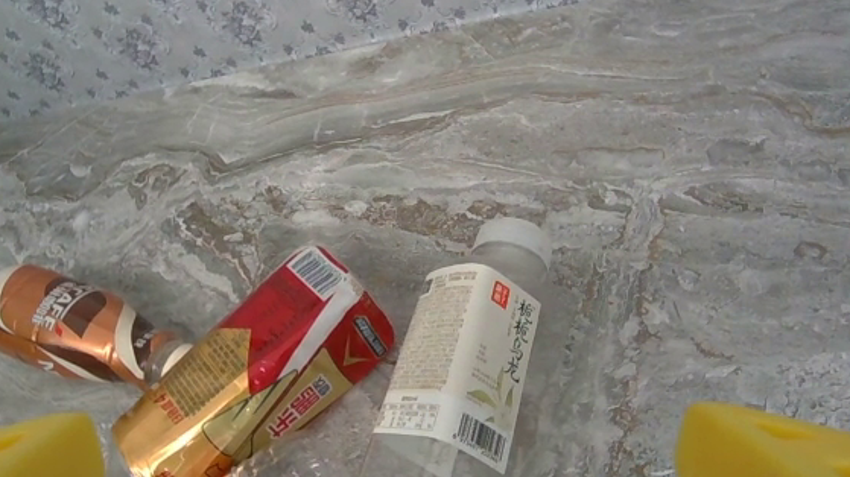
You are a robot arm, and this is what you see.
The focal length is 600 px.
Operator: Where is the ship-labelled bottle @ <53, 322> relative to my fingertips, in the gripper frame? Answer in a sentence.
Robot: In the tool frame, the offset from the fingertips to the ship-labelled bottle @ <53, 322> is 19.7 centimetres to the left, 13.8 centimetres down and 22.3 centimetres forward.
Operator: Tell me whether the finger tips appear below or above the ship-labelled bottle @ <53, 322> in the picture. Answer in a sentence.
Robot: In the picture, the finger tips are below the ship-labelled bottle @ <53, 322>.
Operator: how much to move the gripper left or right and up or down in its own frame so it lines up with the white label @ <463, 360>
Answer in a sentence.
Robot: To center the white label @ <463, 360> on the tool axis, the gripper moves 3.2 centimetres to the right and 8.6 centimetres down.
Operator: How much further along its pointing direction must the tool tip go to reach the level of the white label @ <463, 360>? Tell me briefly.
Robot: About 12.4 centimetres, forward only.
